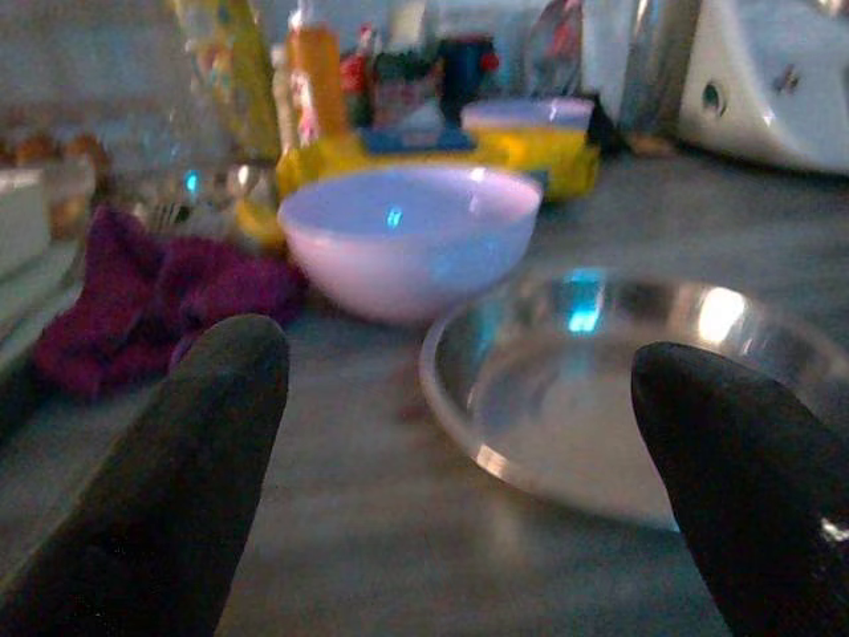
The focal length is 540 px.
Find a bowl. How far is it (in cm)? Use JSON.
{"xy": [402, 251], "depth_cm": 24.0}
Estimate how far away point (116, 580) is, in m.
0.05
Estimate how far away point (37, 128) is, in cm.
65.1
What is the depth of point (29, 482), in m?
0.21
